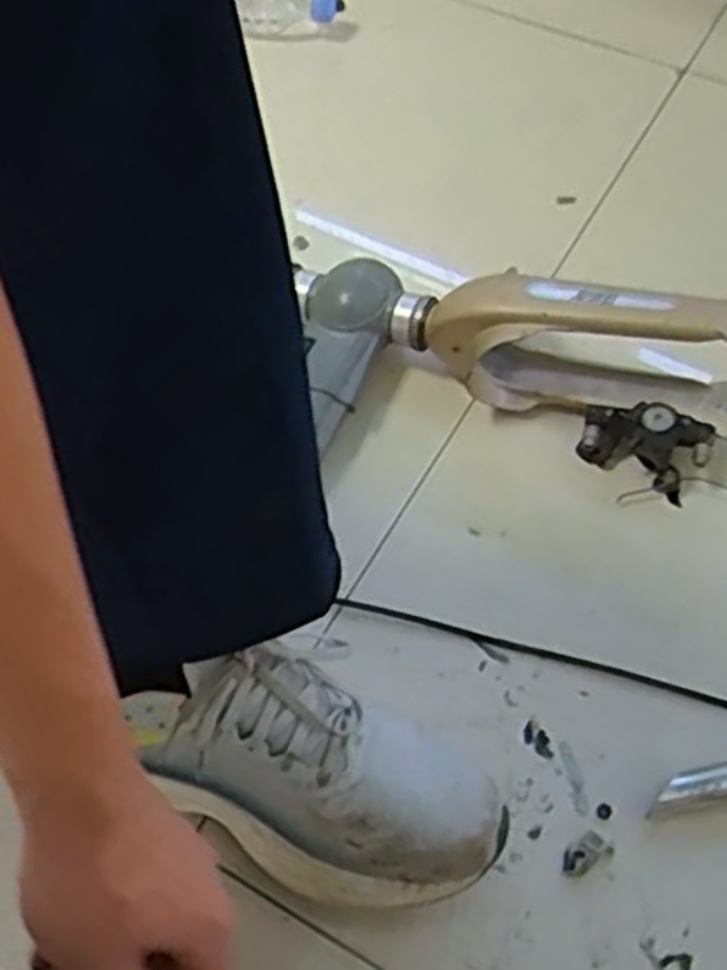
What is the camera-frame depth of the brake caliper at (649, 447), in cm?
68.3
